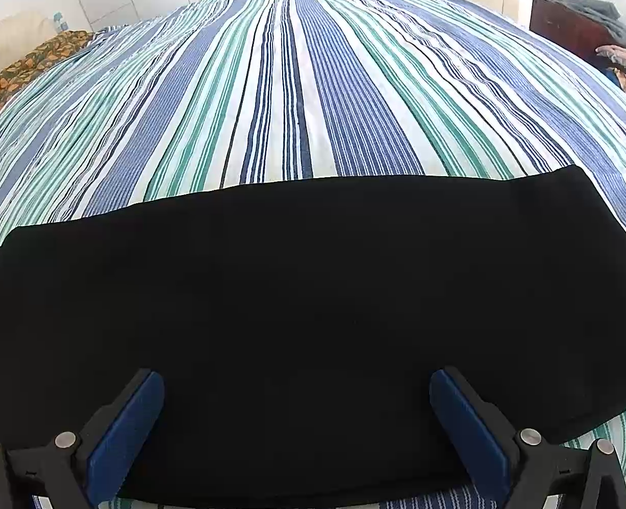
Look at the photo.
Prompt: Looking at this photo, what's the depth of the sheet at x=290, y=98, in millimeters?
Response: 282 millimetres

